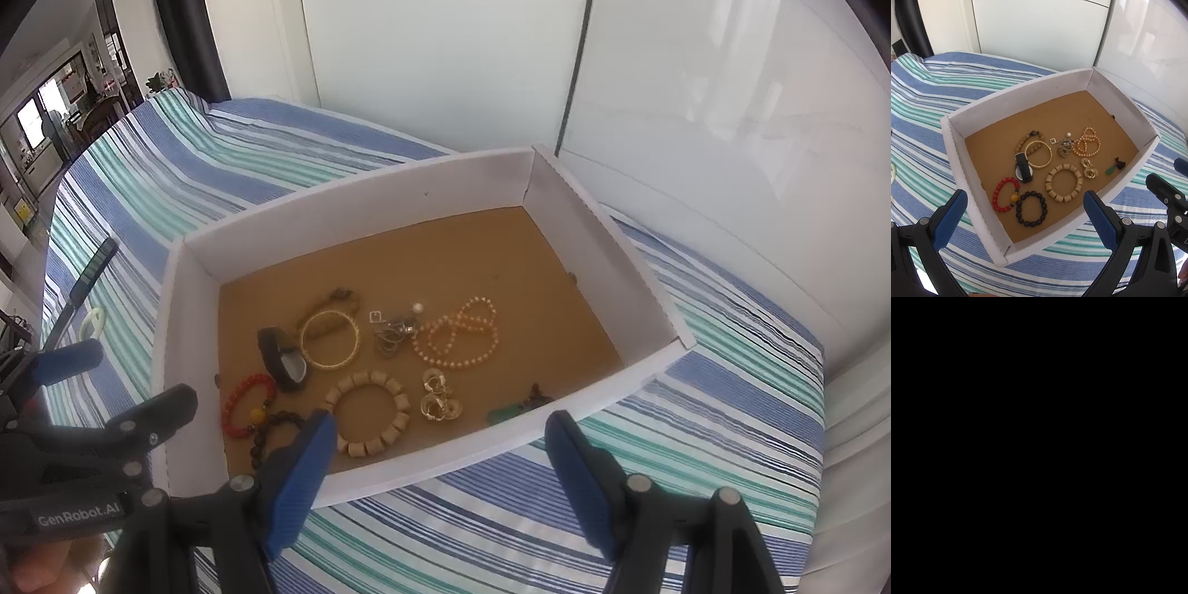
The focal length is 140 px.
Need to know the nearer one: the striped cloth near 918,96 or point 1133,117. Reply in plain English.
Looking at the striped cloth near 918,96 and point 1133,117, the camera sits closer to point 1133,117.
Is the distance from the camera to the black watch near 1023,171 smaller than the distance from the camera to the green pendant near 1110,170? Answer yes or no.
yes
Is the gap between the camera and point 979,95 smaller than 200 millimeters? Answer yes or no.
no
